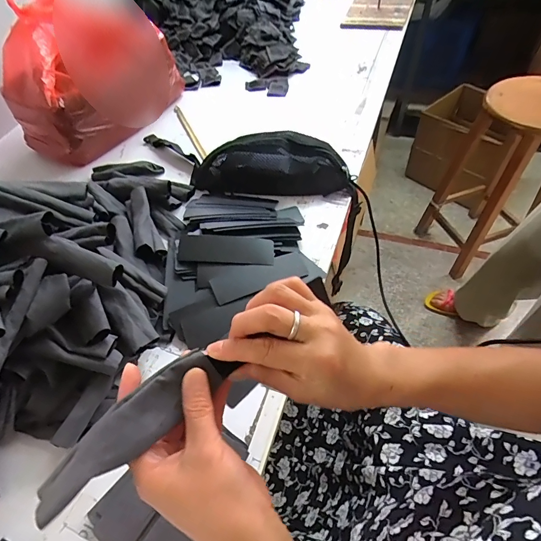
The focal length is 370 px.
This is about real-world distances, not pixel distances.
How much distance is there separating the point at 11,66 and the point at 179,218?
44.2 centimetres

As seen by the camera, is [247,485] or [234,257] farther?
[234,257]

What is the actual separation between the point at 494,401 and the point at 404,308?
1130 mm

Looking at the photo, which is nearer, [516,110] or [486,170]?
[516,110]

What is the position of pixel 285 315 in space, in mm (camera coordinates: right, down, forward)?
(10, 32, 264)

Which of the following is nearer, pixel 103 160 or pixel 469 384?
pixel 469 384

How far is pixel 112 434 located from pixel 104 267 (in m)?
0.230

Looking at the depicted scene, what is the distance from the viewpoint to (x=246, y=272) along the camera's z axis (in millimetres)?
567

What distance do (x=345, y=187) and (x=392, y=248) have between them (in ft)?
3.223

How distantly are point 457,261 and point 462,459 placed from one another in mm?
1121

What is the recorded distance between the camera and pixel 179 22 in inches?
43.01

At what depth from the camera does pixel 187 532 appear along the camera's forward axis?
0.233 meters

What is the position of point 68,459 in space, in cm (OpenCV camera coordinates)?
(-13.6, 12.8, 23.9)

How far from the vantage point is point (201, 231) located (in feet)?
1.953

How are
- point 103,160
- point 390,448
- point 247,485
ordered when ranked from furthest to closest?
point 103,160, point 390,448, point 247,485

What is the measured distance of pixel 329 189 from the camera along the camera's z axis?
2.290 feet

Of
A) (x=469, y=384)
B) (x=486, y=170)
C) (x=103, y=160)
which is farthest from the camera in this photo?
(x=486, y=170)

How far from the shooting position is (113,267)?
1.387ft

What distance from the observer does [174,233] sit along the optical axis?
2.129 ft

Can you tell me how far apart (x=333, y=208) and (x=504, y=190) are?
2.774 ft

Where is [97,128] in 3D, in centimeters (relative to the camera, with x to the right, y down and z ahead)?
(-35.5, -28.9, 75.1)

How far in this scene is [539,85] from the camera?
111.6cm

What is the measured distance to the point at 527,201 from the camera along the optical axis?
6.479 ft
